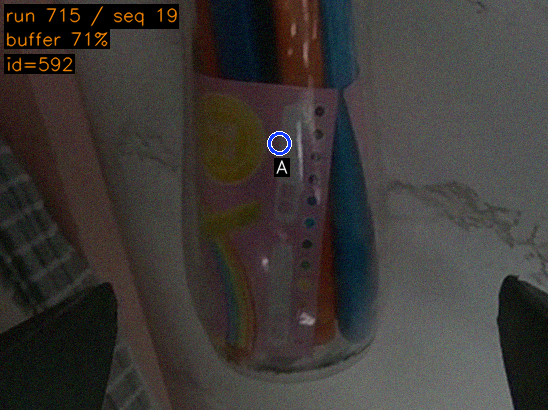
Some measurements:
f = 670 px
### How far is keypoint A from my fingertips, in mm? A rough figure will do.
36 mm

